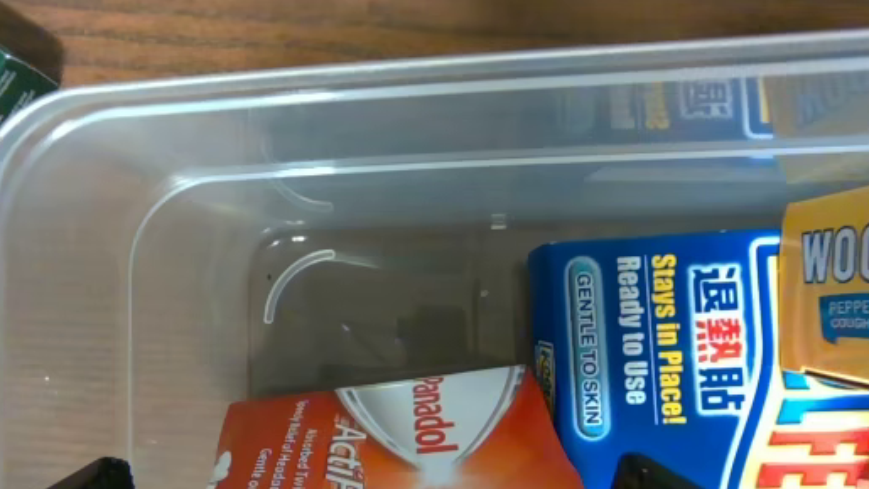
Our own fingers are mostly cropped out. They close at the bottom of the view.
Measure how far the yellow peppermint box at pixel x=836, y=317 is from the gripper's fingertips. Roughly is fine. -> 0.11 m.
Measure how far the blue box at pixel x=667, y=385 is from the gripper's fingertips. Roughly is fine. -> 0.09 m.
